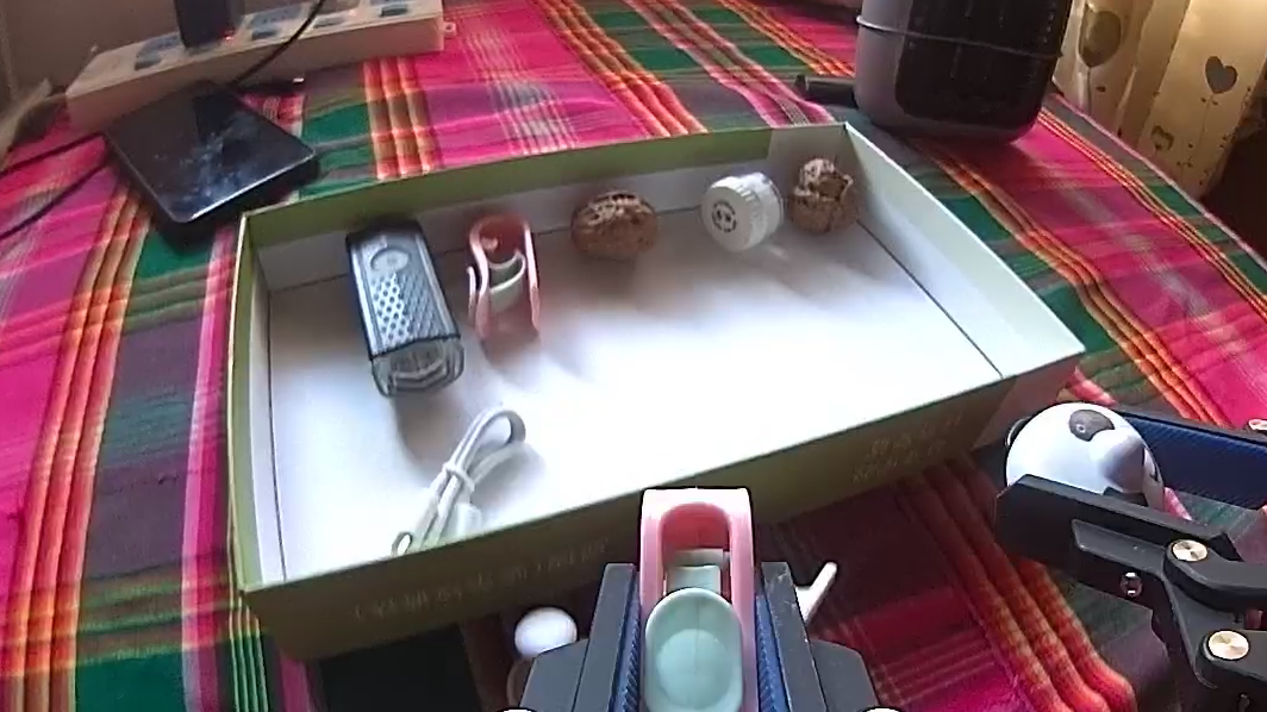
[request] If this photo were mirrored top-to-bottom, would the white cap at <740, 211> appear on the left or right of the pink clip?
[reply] Right.
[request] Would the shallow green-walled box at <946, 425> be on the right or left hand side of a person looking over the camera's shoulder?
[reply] Right.
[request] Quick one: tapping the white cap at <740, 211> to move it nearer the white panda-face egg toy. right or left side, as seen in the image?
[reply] Left.
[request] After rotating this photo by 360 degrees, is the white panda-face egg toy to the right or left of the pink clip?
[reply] Right.
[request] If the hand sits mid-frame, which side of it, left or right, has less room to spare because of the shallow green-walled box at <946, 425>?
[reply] Right.
